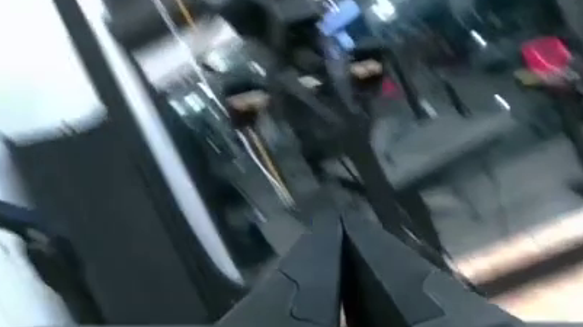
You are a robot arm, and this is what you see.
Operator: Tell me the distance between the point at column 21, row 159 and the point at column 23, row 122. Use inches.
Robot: About 12.1 in
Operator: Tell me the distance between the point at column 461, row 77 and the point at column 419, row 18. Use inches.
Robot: About 24.7 in
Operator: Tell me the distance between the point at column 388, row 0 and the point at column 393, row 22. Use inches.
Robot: About 7.3 in
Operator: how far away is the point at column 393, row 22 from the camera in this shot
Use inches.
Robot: About 156.3 in
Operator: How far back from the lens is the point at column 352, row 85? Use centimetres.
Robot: About 46.9 cm
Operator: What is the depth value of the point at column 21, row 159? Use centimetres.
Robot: About 308.4 cm
